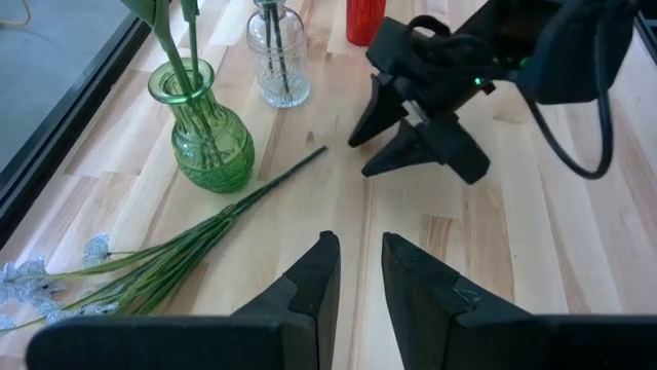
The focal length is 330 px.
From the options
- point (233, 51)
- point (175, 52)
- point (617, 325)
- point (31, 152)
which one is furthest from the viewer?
point (233, 51)

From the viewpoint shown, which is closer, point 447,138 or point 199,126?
point 447,138

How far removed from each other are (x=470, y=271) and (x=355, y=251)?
0.356 ft

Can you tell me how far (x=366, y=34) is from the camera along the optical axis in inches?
17.85

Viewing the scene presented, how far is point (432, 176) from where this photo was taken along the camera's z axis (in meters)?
0.36

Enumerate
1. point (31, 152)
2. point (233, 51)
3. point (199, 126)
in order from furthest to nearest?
1. point (233, 51)
2. point (31, 152)
3. point (199, 126)

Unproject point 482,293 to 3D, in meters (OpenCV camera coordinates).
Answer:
(0.031, 0.021, 0.067)

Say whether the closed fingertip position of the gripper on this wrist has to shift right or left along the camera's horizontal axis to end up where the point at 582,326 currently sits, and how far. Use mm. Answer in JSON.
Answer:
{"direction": "right", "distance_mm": 17}

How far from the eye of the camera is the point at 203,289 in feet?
0.99

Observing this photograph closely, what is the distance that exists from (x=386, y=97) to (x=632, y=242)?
0.920 ft

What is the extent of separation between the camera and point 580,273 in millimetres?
306

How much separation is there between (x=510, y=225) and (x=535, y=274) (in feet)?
0.17

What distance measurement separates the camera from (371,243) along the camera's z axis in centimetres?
32.4

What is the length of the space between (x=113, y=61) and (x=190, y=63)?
0.879 ft

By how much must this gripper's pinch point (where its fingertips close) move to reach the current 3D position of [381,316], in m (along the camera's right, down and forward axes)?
(0.033, 0.093, 0.180)

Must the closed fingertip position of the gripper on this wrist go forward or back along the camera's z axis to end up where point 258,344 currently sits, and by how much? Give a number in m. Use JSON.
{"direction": "back", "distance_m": 0.074}

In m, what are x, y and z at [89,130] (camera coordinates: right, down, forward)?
(-0.294, -0.070, 0.400)

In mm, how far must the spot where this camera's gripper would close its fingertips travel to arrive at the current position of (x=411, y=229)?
233

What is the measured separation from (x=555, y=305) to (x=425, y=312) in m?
0.30

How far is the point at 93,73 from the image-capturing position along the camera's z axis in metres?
0.42

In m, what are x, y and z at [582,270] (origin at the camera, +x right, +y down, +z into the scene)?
(0.235, 0.077, 0.308)

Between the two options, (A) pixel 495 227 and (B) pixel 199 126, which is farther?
(A) pixel 495 227

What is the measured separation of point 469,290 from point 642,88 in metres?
0.54

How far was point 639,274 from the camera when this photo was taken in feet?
1.00

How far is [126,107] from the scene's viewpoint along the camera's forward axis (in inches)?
16.46

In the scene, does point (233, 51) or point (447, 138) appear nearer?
point (447, 138)

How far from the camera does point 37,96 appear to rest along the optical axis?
0.43 meters
